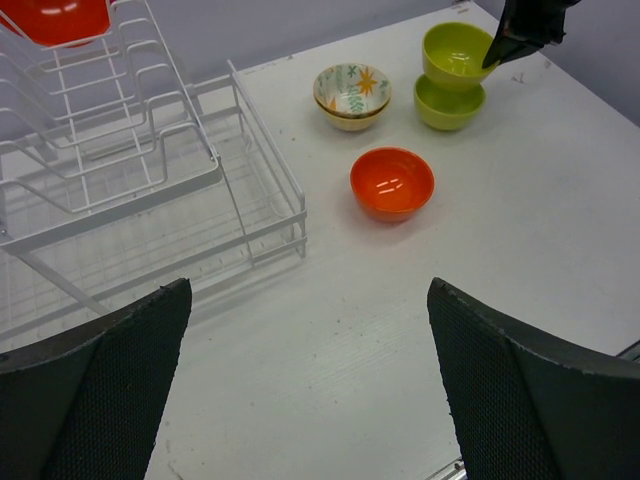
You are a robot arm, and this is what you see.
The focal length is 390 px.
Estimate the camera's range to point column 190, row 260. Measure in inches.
Approx. 15.9 in

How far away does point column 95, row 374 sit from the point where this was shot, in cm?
Approx. 8.4 cm

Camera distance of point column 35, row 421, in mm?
Approx. 67 mm

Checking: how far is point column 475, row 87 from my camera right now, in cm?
Approx. 59.8 cm

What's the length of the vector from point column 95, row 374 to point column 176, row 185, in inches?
Approx. 8.4 in

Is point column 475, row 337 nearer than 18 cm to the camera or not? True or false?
True

